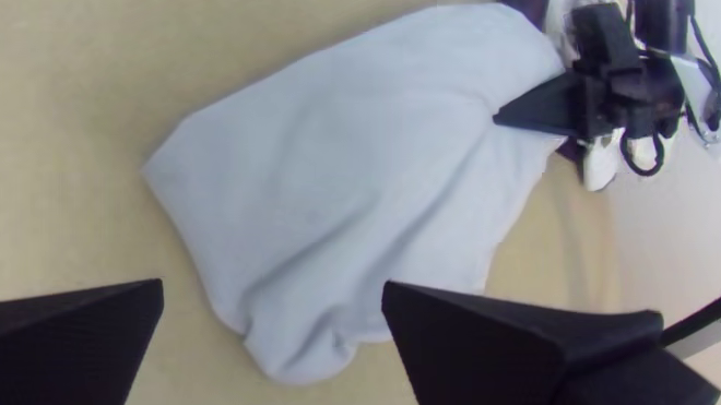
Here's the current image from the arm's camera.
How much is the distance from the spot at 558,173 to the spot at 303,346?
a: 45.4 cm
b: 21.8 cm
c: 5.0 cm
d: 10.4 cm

a

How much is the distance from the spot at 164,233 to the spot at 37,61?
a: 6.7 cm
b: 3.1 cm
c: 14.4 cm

c

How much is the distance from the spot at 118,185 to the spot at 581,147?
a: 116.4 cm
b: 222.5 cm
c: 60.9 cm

c

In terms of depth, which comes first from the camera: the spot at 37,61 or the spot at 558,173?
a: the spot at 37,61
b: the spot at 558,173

a

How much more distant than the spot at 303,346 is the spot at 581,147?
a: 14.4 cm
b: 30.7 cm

b

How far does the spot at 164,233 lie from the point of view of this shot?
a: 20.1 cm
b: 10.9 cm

a

